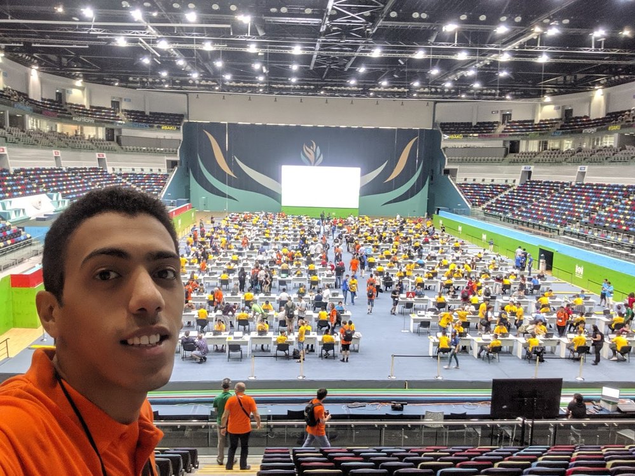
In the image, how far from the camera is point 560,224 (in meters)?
27.9

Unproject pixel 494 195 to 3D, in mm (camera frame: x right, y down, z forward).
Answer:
(16086, -3877, 41769)

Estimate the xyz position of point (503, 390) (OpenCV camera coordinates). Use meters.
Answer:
(3.23, 2.64, 7.95)

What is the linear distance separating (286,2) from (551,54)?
16.3 meters

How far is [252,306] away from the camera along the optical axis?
14.7 meters

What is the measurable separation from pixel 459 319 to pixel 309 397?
6.38 metres

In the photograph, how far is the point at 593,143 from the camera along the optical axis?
38483 millimetres

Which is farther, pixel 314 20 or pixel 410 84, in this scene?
pixel 410 84

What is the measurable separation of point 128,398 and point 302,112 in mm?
46884

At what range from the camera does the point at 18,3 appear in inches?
838

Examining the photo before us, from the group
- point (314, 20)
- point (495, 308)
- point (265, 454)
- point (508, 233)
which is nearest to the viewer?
point (265, 454)

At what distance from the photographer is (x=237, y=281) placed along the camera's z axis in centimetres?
1944

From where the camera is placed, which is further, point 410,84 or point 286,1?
point 410,84

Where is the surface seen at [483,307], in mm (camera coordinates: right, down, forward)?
(5456, 2278, 15090)

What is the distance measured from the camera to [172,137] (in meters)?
45.8

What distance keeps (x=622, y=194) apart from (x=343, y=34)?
21.2 metres

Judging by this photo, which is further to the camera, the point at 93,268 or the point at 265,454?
the point at 265,454

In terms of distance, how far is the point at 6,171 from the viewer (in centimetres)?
2806

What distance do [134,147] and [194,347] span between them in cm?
3743

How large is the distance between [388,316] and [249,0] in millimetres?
14516

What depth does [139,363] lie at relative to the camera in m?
0.98

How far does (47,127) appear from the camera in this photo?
39.7 m

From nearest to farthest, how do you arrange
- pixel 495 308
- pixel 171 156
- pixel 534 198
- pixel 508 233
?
pixel 495 308
pixel 508 233
pixel 534 198
pixel 171 156
